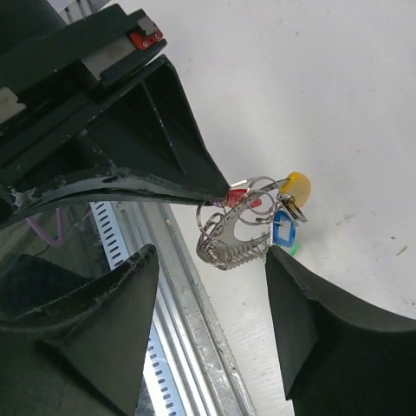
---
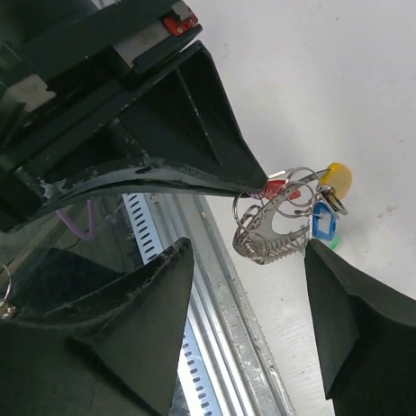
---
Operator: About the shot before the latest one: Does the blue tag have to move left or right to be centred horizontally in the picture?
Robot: left
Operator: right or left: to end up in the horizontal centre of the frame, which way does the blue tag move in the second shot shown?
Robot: left
